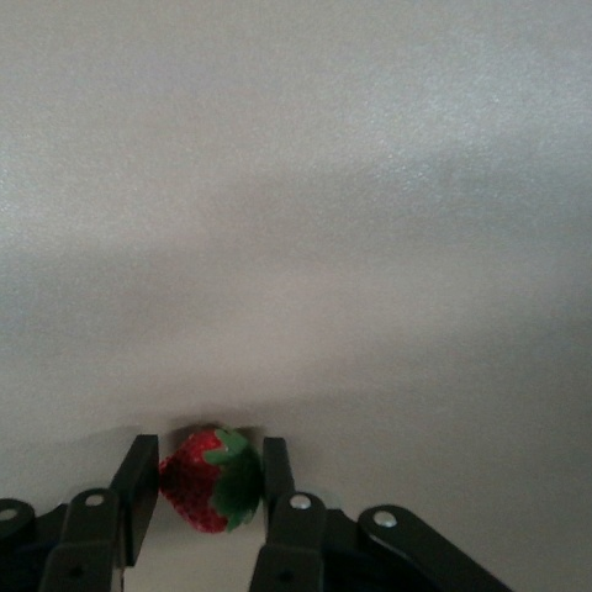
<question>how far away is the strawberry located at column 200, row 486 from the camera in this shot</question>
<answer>14.2 cm</answer>
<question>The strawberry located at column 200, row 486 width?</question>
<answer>3.0 cm</answer>
